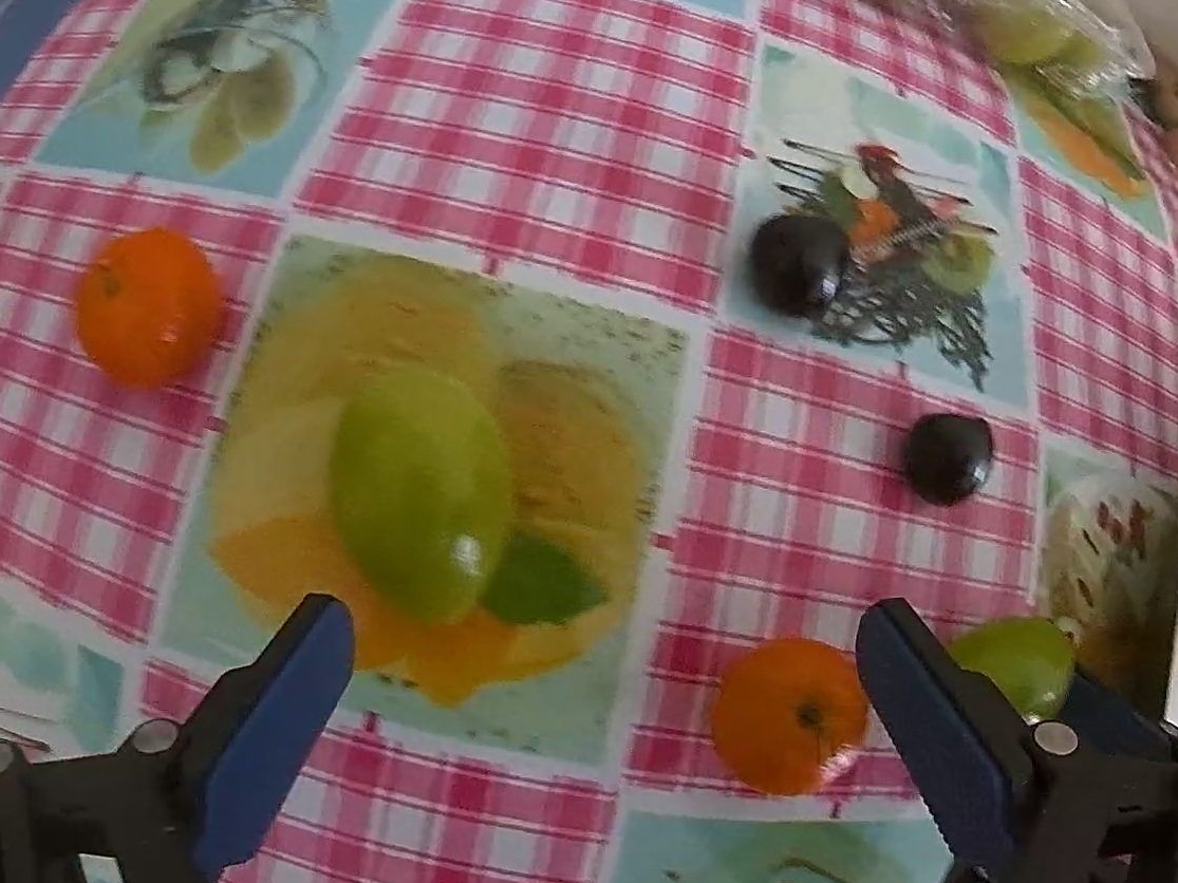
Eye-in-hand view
### Should a rope on the tangerine at 147,302 be pulled rightwards to centre it in the frame?
yes

### Held up as a printed transparency and seen from its reverse side, which side of the green fruit at 423,488 would the tangerine at 147,302 be on, left or right?
right

